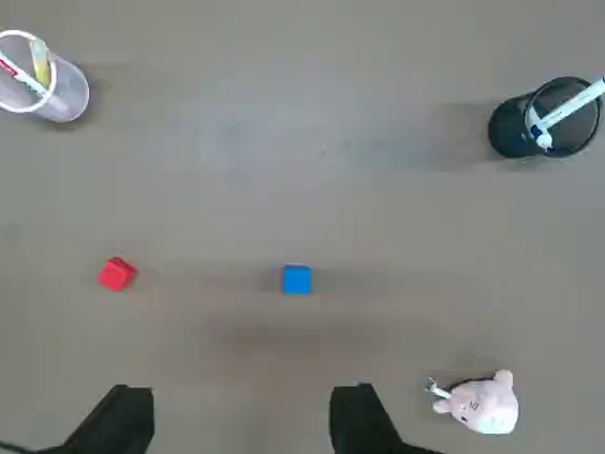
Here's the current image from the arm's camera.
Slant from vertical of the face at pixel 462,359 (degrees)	90
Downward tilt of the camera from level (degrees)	84
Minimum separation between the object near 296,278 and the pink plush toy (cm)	23.3
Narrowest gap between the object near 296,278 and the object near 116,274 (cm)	21.1
